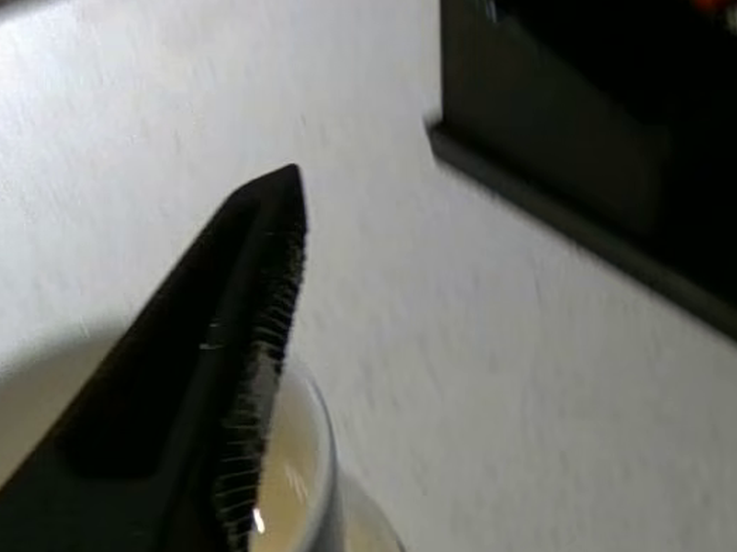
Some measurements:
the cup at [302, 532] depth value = 18.2 cm
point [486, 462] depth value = 30.4 cm
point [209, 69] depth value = 49.0 cm
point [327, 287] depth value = 36.8 cm
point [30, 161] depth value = 44.1 cm
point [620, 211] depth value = 33.8 cm
